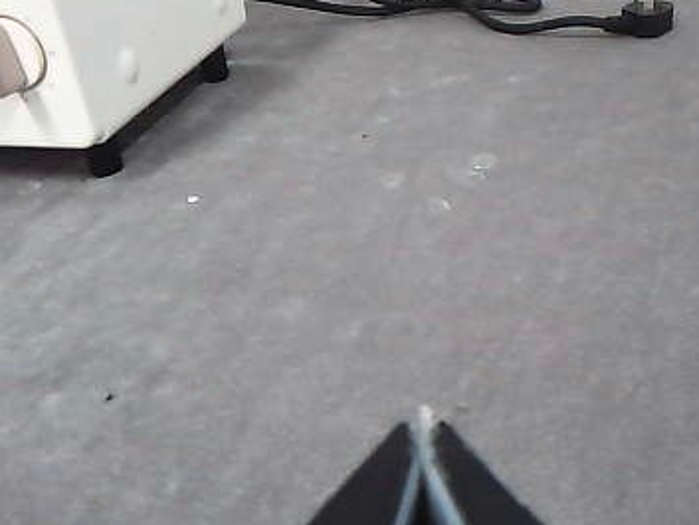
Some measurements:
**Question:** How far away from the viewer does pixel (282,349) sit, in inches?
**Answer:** 14.0 inches

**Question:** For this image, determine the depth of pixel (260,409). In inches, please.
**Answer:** 13.0 inches

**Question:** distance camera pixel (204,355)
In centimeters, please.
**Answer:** 36.0 centimeters

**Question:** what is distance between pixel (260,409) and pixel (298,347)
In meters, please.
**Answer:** 0.036 meters

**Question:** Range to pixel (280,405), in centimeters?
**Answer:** 32.9 centimeters

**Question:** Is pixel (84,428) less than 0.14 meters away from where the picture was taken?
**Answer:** No

